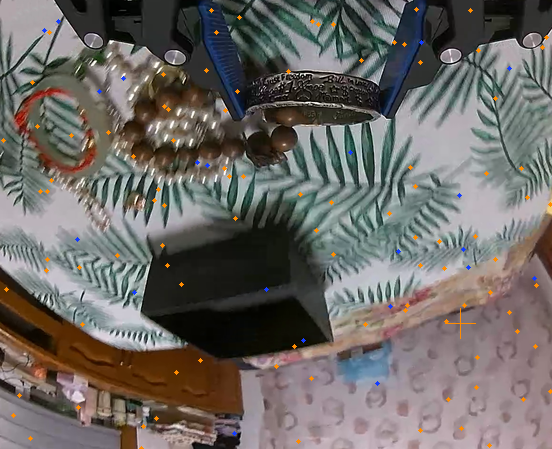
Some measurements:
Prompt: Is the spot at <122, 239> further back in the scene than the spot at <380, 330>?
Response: no

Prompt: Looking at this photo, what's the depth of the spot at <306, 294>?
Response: The spot at <306, 294> sits about 0.21 meters away.

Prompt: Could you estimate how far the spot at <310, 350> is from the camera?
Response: I'd say 1.31 meters.

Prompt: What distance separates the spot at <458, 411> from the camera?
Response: Looks like 1.33 meters.

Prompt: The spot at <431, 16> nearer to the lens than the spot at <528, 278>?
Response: yes

